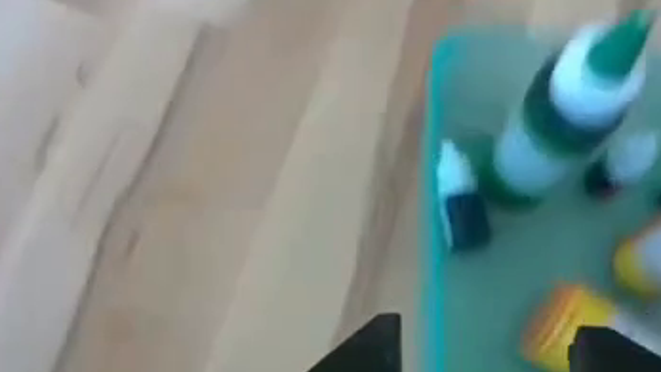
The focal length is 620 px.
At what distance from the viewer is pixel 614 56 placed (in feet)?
0.595

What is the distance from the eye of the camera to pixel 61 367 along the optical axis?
0.246 meters

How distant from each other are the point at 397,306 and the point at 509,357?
0.053m

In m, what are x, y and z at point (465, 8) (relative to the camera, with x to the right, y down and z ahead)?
(0.068, -0.089, 0.309)

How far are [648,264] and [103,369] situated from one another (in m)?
0.219

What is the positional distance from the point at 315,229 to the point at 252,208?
2.8 centimetres

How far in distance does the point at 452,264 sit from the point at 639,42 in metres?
0.121

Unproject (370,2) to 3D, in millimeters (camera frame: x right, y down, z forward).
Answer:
(21, -88, 308)

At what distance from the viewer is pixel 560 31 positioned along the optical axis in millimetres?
306

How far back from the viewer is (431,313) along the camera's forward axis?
0.255 metres

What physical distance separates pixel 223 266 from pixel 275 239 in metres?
0.023

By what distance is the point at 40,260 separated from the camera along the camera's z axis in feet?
0.853

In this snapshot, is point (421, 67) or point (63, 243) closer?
point (63, 243)

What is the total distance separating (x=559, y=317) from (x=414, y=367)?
6.2 centimetres

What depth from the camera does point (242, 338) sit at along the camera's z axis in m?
0.250

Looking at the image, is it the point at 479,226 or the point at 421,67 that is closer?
the point at 479,226

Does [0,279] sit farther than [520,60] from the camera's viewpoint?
No

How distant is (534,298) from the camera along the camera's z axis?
0.257m

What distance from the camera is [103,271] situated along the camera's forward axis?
259 mm

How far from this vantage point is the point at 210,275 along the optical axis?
0.850 ft

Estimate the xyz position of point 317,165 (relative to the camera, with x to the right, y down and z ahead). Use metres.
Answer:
(-0.005, -0.009, 0.277)
